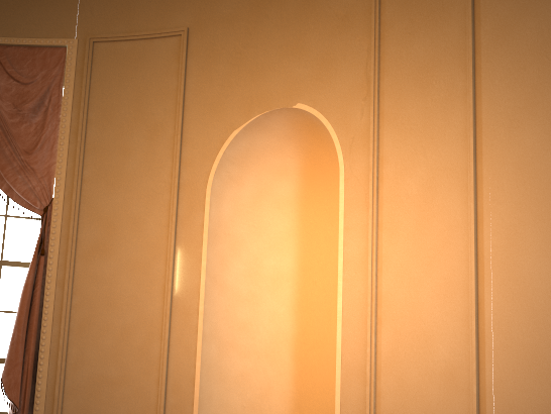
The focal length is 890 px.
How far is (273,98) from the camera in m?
5.41

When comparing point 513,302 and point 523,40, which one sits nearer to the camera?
point 513,302

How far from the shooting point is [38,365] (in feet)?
17.9

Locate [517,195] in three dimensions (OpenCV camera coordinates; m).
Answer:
(1.09, -0.05, 3.99)

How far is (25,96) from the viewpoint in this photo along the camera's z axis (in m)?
5.93

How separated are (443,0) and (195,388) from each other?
8.34 ft

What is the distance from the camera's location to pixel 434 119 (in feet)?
15.0

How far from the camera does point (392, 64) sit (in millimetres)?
4899

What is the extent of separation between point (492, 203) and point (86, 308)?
8.69 feet

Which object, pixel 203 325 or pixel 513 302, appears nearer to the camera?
pixel 513 302

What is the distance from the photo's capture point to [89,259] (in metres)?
5.60

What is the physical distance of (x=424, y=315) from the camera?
4.34m

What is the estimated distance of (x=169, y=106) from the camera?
5744 mm

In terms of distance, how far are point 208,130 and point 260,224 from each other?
660 mm

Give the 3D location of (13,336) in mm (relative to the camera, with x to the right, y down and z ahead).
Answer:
(-1564, 781, 5445)

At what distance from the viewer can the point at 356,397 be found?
4.54m

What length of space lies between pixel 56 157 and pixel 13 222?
0.51 m

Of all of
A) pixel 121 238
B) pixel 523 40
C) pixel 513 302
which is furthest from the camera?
pixel 121 238

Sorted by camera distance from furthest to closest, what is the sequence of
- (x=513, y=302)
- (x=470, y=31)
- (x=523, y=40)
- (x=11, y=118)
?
(x=11, y=118)
(x=470, y=31)
(x=523, y=40)
(x=513, y=302)

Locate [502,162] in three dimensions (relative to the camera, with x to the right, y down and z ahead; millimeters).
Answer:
(1052, -209, 4117)

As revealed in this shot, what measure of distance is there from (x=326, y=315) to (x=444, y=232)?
124cm

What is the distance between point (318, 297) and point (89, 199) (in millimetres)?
1567
